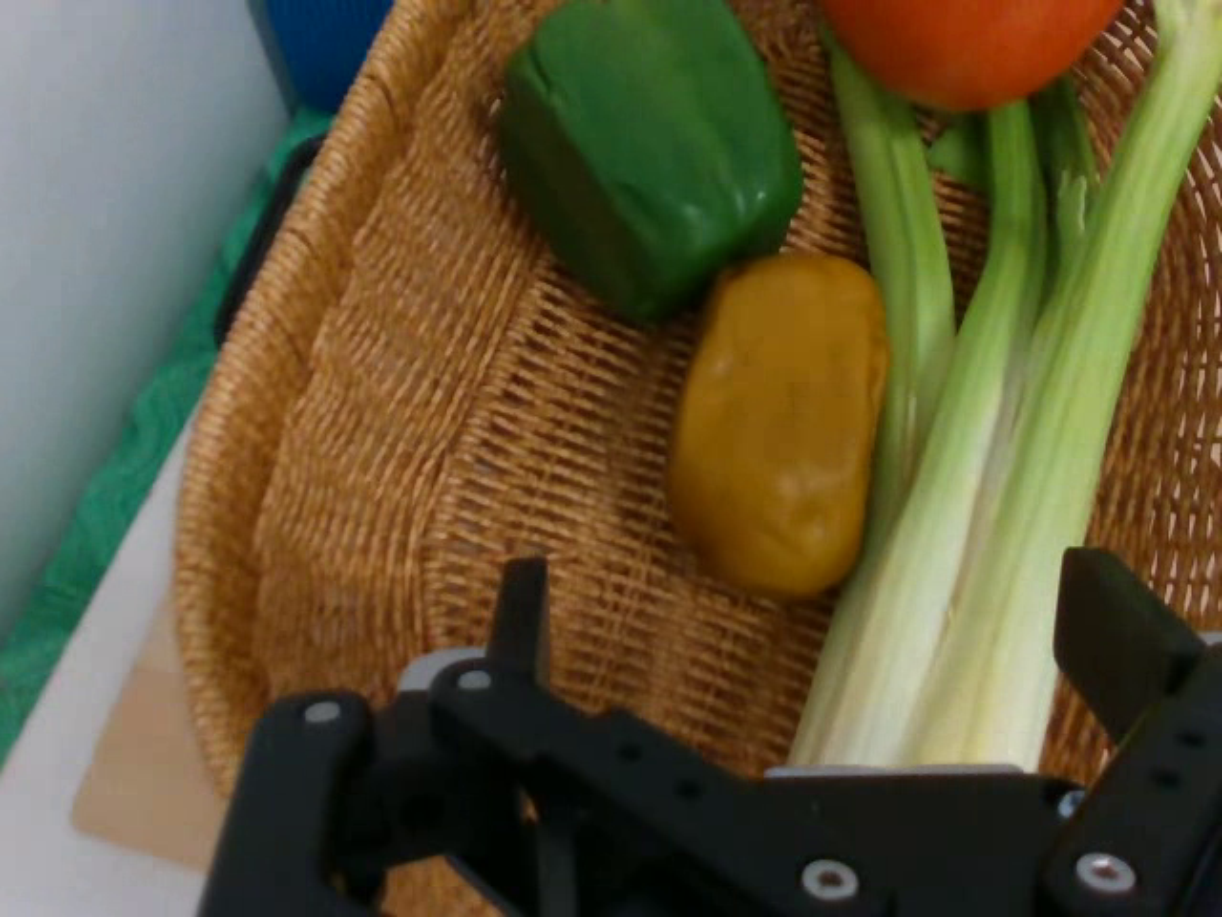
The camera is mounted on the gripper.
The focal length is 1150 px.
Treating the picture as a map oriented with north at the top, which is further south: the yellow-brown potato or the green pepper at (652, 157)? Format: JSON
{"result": "the yellow-brown potato"}
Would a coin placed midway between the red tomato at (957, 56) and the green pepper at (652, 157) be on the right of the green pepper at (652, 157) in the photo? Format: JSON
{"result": "yes"}
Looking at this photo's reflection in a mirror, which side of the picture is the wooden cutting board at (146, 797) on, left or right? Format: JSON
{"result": "right"}
